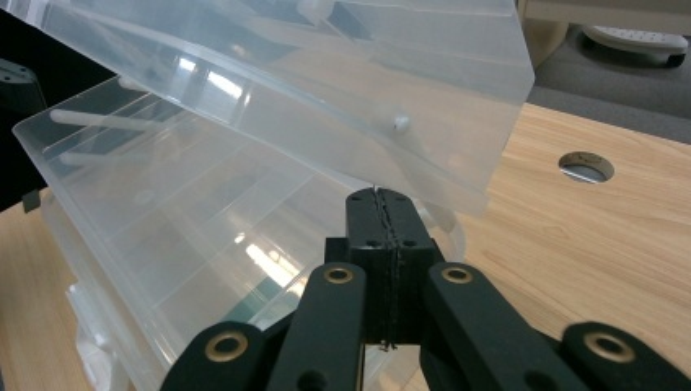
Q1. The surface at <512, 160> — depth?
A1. 391 millimeters.

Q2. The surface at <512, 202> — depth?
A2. 349 millimeters.

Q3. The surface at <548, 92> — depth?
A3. 1461 millimeters.

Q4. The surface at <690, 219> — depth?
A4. 304 millimeters.

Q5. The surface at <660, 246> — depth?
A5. 291 millimeters.

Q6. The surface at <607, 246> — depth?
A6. 298 millimeters.

